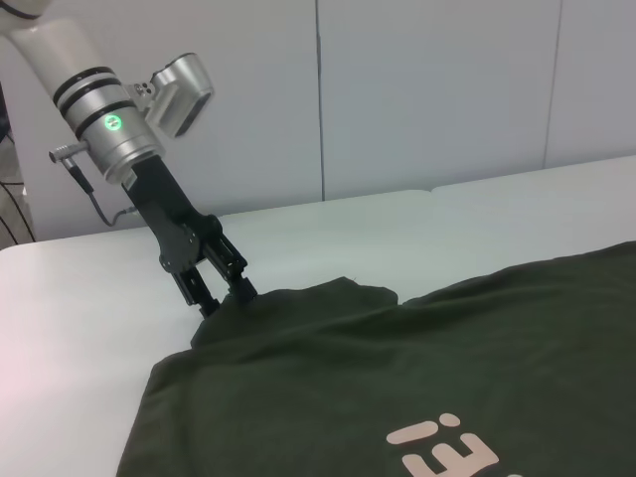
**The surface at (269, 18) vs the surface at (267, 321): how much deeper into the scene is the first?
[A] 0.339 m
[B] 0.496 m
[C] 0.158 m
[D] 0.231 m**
D

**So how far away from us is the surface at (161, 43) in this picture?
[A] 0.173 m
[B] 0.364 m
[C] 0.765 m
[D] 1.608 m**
C

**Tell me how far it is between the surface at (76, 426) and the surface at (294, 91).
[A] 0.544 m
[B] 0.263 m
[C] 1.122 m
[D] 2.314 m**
A

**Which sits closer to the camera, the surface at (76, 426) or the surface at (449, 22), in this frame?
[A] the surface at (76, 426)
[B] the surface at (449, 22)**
A

